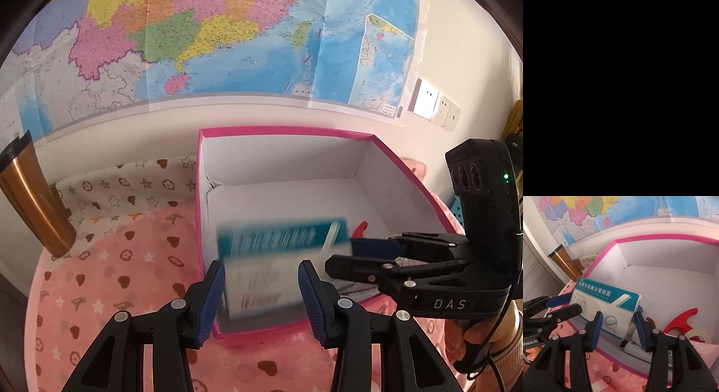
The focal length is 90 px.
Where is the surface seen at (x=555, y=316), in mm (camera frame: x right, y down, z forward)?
(-85, 30, 97)

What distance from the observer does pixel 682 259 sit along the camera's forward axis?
0.607 ft

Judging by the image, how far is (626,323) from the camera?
0.116 meters

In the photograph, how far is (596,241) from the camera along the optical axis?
1.080 feet

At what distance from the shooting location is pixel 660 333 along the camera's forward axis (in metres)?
0.073

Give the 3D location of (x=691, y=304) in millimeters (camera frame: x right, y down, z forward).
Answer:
(151, 25, 154)

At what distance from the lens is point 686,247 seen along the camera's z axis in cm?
15.0

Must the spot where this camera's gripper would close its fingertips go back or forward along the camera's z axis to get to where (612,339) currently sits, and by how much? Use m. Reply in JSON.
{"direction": "forward", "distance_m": 0.054}

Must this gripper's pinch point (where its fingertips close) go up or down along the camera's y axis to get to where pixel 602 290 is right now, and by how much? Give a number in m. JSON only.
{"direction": "up", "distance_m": 0.037}

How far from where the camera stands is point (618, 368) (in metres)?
0.143

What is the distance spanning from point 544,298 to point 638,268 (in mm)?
268

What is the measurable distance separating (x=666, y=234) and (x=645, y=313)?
0.595 ft

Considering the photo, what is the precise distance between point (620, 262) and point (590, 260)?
7.89 inches

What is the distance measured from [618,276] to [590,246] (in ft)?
0.752

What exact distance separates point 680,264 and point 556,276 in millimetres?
1486

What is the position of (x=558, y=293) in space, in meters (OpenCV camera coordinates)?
(-0.984, 0.007, 1.234)

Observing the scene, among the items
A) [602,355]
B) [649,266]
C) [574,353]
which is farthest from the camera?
[649,266]

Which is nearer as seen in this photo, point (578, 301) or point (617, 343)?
point (578, 301)

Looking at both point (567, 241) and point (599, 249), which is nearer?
point (599, 249)

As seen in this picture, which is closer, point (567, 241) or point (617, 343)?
point (617, 343)

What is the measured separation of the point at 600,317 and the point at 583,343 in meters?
0.039

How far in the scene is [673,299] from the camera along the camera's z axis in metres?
0.182

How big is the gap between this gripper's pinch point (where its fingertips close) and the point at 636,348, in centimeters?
6.5

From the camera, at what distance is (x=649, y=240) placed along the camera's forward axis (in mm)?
192

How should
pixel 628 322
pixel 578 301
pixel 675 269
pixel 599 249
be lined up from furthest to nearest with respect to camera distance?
pixel 599 249
pixel 675 269
pixel 578 301
pixel 628 322

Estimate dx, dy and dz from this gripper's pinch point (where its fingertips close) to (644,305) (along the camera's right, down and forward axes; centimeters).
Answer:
(5.5, -0.5, 7.6)

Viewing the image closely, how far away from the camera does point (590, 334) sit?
74 millimetres
